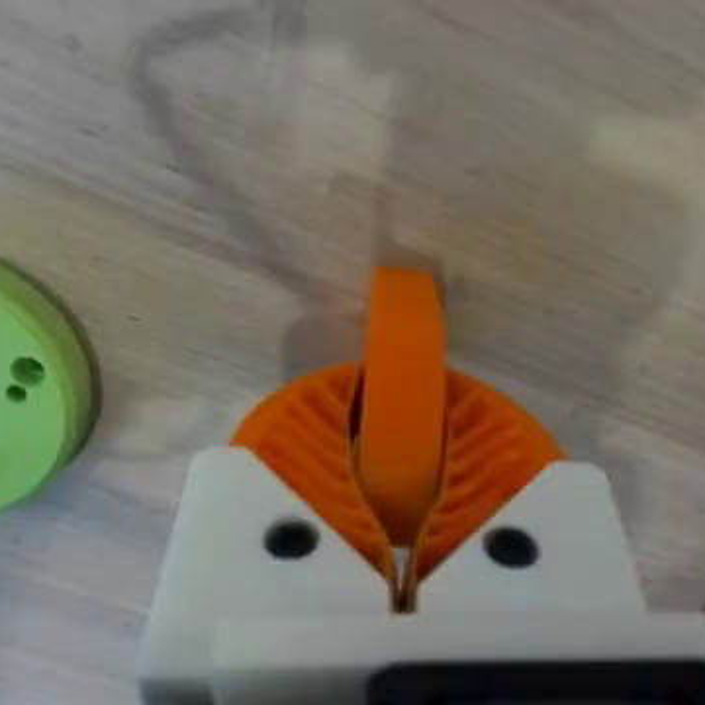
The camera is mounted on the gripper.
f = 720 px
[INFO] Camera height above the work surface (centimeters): 22.2
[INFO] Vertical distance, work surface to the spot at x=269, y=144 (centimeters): 0.0
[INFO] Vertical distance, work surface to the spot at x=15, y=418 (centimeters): 1.9
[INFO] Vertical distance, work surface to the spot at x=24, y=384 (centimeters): 1.9
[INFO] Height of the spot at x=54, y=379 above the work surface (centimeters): 1.9
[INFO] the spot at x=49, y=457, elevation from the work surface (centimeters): 1.9
